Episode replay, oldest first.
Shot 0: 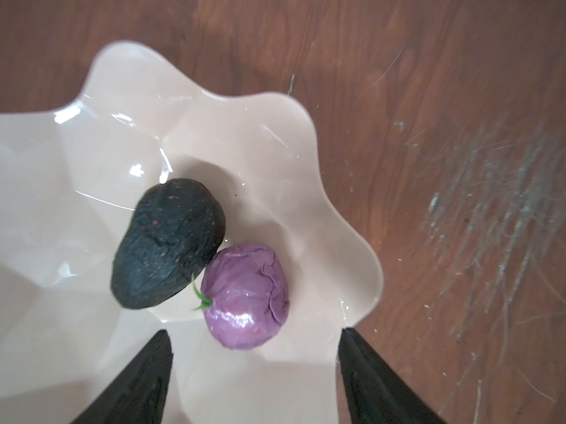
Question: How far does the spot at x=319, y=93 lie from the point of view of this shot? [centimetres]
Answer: 20.3

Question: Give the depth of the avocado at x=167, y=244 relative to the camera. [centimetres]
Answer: 12.8

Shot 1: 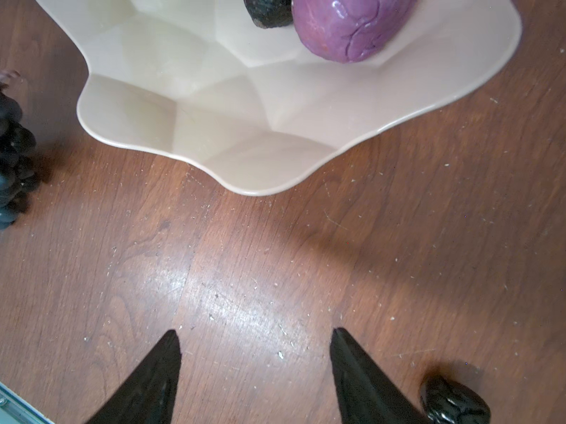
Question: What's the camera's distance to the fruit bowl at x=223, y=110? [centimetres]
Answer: 15.5

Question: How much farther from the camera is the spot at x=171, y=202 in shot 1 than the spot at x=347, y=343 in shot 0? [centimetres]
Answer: 9.3

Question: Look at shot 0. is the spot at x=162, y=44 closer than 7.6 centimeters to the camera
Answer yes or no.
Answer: no

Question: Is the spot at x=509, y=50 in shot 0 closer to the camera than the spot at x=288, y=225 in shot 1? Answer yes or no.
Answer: no

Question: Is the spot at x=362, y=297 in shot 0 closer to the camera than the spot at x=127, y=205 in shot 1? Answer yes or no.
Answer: yes

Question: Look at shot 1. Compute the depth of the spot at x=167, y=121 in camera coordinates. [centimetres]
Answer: 13.6

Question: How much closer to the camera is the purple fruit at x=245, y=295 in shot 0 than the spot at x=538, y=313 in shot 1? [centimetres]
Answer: 3.0

